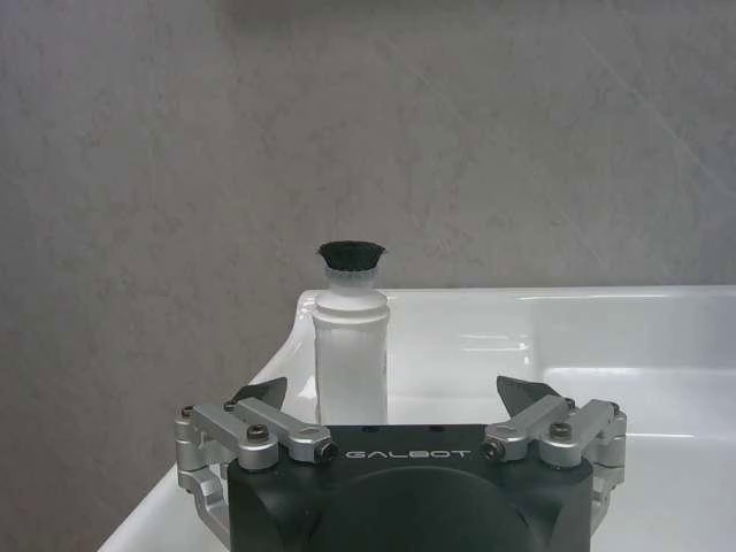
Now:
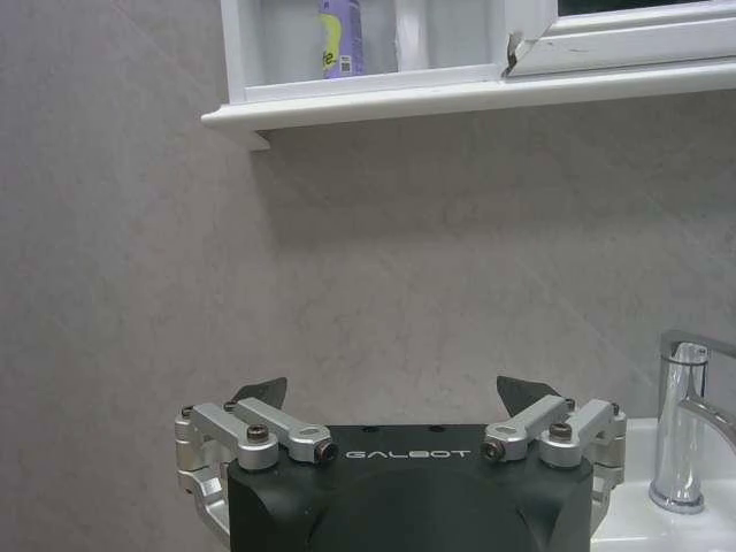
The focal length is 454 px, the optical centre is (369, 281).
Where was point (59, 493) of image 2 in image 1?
[4, 355]
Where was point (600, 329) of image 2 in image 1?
[700, 150]
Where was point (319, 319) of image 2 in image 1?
[291, 135]
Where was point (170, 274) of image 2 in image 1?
[98, 75]
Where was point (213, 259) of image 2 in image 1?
[150, 51]
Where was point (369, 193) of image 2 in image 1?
out of view
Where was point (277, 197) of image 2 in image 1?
out of view
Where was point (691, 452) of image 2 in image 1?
out of view
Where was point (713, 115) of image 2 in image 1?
out of view
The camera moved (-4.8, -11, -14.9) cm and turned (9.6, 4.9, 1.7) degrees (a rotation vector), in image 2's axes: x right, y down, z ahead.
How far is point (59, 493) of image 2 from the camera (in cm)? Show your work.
Same point in image 1: (4, 355)
Lens distortion: small
With the camera's turn undone = (4, 355) rotated by (-9.6, -4.9, -1.7) degrees = (-81, 459)
Disparity in x = -81 - 59 = -140 px
Pixels from centre = -81 - 369 = -450 px
Depth = (focal length * move right - pixels from centre * move ahead) / disparity = (454 * (-4.8) - (-450) * (-14.9)) / (-140) = (-2179.2 - 6705) / (-140) = -8884.2 / (-140) = 63.5 cm
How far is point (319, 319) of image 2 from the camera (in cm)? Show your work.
Same point in image 1: (291, 135)
Lens distortion: small
With the camera's turn undone = (291, 135) rotated by (-9.6, -4.9, -1.7) degrees = (251, 216)
Disparity in y = 216 - 319 = -103 px
Pixels from centre = 216 - 281 = -65 px
Depth = (focal length * move down - pixels from centre * move ahead) / disparity = (454 * (-11) - (-65) * (-14.9)) / (-103) = (-4994 - 968.5) / (-103) = -5962.5 / (-103) = 57.9 cm
